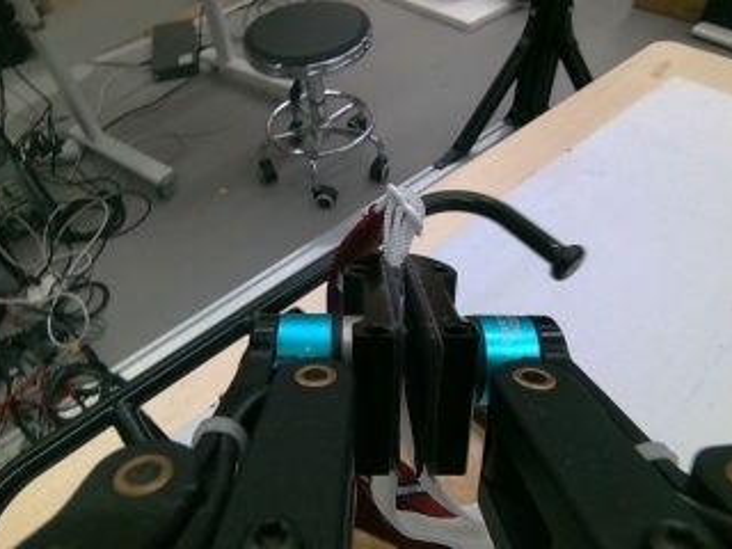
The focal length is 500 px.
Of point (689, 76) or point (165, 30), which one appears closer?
point (689, 76)

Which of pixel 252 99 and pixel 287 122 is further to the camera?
pixel 252 99

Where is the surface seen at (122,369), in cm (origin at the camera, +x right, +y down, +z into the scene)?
(-56.7, 22.1, 113.0)

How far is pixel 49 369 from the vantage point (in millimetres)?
1121

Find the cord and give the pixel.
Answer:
(401, 225)

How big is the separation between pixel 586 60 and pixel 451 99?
55.6 centimetres

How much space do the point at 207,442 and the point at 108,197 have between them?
1.628 metres

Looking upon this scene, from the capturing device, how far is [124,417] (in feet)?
0.434

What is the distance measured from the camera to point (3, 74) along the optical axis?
83.08 inches

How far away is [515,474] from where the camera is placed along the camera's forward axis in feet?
0.221

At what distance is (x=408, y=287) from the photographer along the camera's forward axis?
97 mm

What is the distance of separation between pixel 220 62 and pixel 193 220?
814 millimetres

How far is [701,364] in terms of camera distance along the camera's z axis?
339 mm

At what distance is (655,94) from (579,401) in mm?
593

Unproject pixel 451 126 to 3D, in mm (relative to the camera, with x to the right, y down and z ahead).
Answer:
(280, -486, 1643)

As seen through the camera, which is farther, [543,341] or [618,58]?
[618,58]

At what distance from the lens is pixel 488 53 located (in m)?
1.933

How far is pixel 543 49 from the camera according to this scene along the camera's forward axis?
1.378 metres
